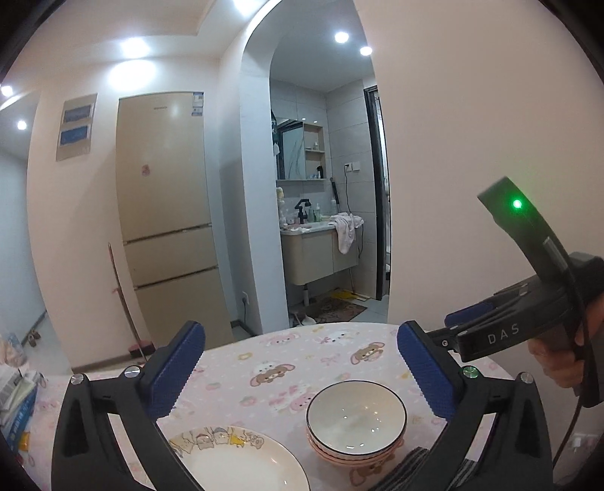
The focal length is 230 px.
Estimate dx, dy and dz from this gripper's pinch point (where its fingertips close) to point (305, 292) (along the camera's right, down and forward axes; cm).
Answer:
(4.1, 33.3, 213.6)

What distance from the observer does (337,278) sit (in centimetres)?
263.3

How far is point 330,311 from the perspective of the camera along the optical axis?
7.000ft

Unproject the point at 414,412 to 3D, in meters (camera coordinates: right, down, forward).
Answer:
(0.178, 0.249, 0.272)

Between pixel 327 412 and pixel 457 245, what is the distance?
1.662 feet

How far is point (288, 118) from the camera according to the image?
1968mm

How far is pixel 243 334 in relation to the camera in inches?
71.84

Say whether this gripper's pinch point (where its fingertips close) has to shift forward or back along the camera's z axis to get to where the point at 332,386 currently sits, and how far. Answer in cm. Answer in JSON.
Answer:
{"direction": "forward", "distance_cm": 13.0}

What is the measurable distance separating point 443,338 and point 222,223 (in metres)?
1.830

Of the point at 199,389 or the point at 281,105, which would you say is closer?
the point at 199,389

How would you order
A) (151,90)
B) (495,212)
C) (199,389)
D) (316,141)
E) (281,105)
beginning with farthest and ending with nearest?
(316,141), (281,105), (151,90), (199,389), (495,212)

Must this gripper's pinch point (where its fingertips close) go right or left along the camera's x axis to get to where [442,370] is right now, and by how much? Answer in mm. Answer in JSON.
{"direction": "right", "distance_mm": 51}

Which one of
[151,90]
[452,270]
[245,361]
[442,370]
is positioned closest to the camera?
[442,370]

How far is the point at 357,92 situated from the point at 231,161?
1.479 m

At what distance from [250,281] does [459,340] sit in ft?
5.042

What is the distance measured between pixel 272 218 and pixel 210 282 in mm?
587

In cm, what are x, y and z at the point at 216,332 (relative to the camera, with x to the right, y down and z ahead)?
(-52.5, 47.8, 131.2)

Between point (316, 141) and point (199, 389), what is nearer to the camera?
point (199, 389)

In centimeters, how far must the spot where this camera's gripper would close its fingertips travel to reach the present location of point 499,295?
18.8

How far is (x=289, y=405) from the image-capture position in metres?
0.329

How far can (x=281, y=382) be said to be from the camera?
39.1 centimetres

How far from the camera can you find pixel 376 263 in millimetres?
2189

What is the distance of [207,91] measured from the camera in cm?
146.3

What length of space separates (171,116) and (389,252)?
85.20 inches

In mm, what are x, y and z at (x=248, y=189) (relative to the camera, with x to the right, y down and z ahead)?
(-338, -414, 1399)

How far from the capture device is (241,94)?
1.238 metres

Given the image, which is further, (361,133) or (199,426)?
(361,133)
